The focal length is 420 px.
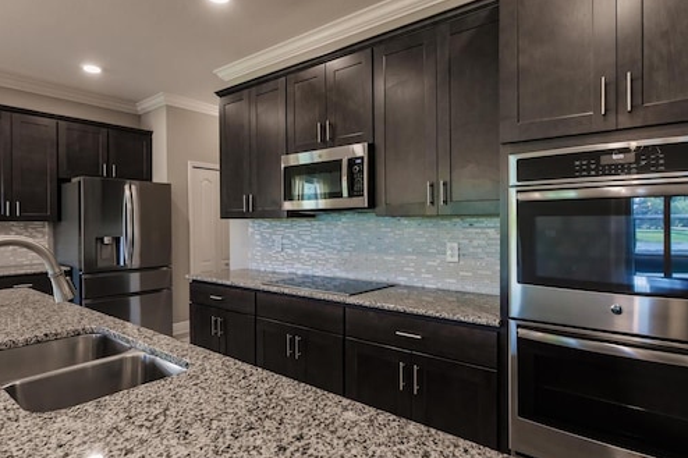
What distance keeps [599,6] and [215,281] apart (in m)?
2.71

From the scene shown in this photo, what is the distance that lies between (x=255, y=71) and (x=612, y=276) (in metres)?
3.23

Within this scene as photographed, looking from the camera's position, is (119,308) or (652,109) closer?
(652,109)

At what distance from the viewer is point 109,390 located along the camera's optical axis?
133 centimetres

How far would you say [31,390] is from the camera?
3.96 feet

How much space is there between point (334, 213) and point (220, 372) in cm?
214

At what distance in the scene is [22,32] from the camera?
3114 millimetres

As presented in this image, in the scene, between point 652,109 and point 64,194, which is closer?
point 652,109

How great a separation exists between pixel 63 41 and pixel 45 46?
0.23m

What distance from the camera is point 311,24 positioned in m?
3.07

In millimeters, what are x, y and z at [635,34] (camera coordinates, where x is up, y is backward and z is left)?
(685, -1543, -1027)

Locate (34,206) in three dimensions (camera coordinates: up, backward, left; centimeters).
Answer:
(21, -389, 291)

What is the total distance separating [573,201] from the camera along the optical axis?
1641 millimetres

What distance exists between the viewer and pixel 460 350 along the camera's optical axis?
75.8 inches

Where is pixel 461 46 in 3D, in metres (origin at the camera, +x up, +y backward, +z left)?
(0.94, -2.24, -0.61)

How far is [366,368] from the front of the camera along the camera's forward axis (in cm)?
225

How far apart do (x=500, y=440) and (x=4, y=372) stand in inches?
74.6

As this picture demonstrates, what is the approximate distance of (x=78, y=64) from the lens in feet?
12.3

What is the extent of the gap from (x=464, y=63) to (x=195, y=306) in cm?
255

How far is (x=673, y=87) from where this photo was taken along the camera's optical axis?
1.48 metres

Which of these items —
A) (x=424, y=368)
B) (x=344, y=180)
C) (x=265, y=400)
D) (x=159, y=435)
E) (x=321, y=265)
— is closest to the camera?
(x=159, y=435)

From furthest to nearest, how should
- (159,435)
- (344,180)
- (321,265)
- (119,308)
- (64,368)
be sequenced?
(119,308) → (321,265) → (344,180) → (64,368) → (159,435)

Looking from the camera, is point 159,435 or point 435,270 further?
point 435,270
